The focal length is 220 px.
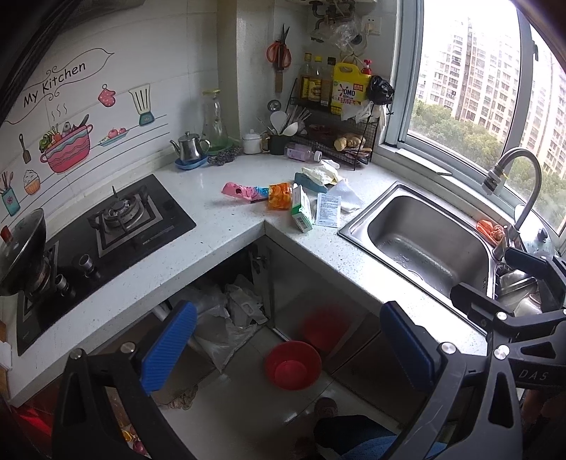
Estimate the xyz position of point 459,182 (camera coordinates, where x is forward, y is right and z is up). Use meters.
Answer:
(0.606, 0.656, 0.207)

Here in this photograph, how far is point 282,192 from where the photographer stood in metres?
0.513

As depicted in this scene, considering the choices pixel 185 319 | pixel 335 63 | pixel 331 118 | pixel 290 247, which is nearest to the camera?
pixel 185 319

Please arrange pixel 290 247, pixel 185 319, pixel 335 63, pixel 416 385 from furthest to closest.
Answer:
1. pixel 335 63
2. pixel 290 247
3. pixel 185 319
4. pixel 416 385

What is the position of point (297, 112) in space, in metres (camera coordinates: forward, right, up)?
(0.783, 0.045, 0.509)

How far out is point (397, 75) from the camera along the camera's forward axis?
0.568 m

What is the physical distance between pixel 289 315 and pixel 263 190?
18.81 inches

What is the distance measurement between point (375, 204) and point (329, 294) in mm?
288

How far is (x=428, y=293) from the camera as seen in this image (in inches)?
14.50

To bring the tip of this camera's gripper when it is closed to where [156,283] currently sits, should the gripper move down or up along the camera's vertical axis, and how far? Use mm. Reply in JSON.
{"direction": "down", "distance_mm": 61}

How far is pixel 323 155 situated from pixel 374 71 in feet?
1.347

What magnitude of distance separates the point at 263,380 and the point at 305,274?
2.432 feet

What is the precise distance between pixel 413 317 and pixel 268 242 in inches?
15.47

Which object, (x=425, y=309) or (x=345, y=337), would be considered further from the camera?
(x=345, y=337)

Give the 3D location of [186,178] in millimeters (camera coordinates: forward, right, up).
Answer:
(664, -340, 197)

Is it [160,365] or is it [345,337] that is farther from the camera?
[345,337]

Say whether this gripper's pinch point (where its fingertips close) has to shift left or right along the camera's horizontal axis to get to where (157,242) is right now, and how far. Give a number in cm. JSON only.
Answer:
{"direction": "left", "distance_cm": 30.3}

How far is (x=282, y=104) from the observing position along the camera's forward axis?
32.11 inches

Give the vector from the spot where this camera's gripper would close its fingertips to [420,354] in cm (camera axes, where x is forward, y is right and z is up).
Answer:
(-6.7, 5.3, -1.1)

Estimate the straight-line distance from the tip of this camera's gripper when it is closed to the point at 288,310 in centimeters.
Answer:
67.9

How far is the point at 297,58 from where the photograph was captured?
69.1cm

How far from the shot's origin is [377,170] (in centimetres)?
75.7

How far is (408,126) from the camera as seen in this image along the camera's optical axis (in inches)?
27.20

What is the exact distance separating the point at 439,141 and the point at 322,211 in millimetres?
628

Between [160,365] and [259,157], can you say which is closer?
[160,365]

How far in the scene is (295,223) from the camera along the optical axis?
1.682ft

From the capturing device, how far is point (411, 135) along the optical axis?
0.717 m
